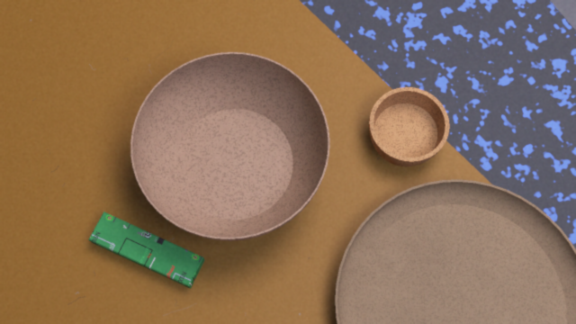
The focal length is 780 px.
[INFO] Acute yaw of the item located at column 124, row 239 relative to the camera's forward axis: 66°
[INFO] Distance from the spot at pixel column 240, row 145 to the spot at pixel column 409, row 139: 13.7 centimeters
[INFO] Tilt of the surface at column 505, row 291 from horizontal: 0°
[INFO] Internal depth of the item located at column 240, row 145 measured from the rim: 4.9 centimeters
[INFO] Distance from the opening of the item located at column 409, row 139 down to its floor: 2.0 centimeters
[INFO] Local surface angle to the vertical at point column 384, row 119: 89°
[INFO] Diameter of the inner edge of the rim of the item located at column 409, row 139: 5.7 centimeters
